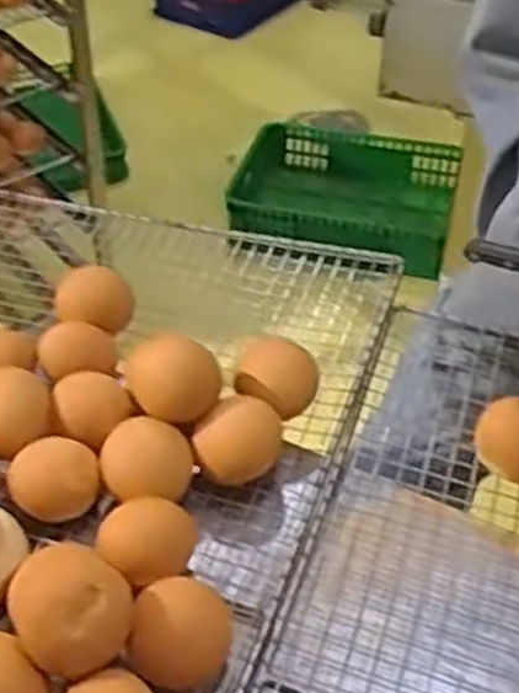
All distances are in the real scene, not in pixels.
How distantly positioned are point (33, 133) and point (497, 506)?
4.331 ft

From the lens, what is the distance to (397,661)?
70.8 centimetres

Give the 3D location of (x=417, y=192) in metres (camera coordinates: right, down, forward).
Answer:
(0.413, -0.405, 2.519)

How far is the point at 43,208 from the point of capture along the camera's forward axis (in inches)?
74.98

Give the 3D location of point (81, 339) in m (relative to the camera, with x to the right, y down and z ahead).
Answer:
(-0.175, -0.007, 0.917)

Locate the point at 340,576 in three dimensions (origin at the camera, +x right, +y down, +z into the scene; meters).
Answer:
(0.063, 0.183, 0.758)

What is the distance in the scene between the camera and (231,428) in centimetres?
82.0

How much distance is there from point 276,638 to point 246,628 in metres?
0.023

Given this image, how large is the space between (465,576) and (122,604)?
28.2 cm

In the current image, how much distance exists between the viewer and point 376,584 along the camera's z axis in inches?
29.71

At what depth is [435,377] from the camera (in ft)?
3.100

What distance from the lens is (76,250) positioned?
181.3 cm

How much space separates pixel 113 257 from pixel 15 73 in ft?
1.281

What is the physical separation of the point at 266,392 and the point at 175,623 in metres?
0.243

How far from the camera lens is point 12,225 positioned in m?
1.902

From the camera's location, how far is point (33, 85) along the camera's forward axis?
5.837 feet

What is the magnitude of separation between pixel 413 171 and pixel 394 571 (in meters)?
1.914

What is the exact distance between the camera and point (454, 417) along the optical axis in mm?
893
